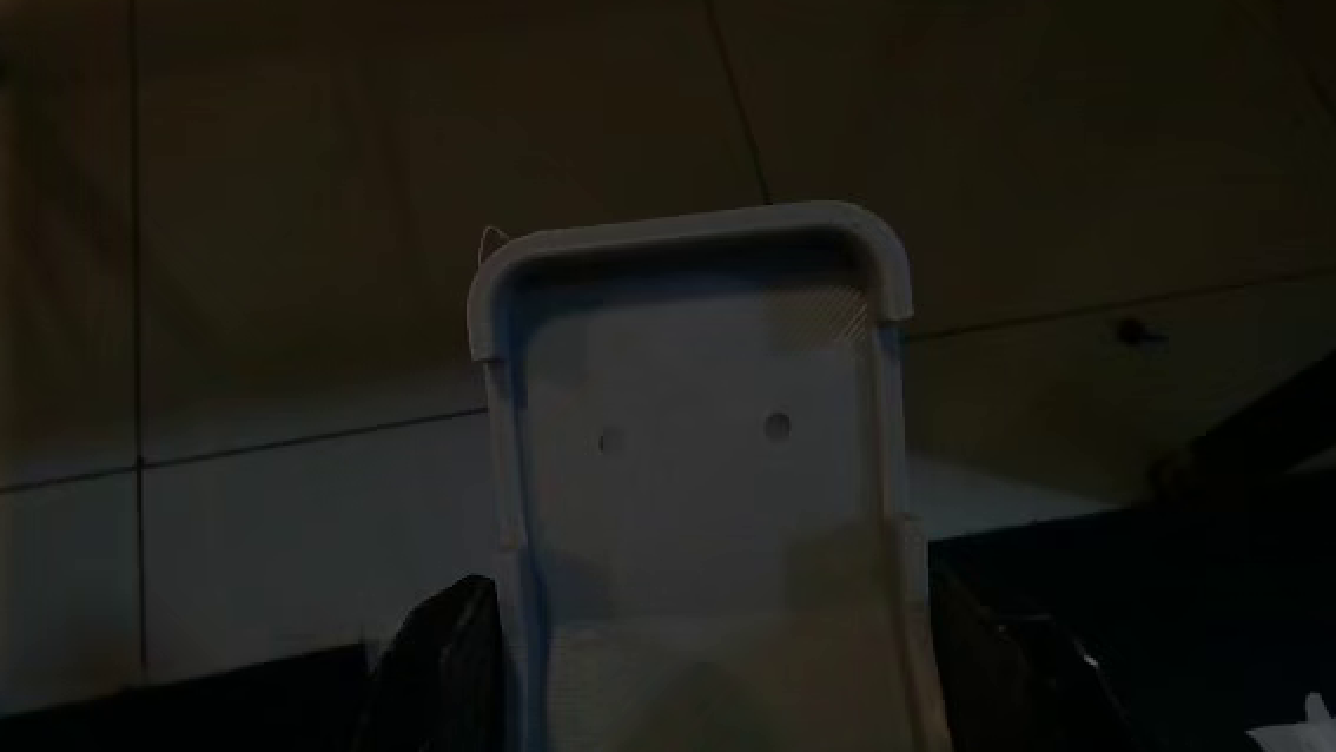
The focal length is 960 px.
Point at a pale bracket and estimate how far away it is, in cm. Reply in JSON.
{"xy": [710, 616], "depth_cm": 10.8}
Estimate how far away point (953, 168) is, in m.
0.875
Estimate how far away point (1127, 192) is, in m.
0.877
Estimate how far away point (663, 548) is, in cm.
10.9
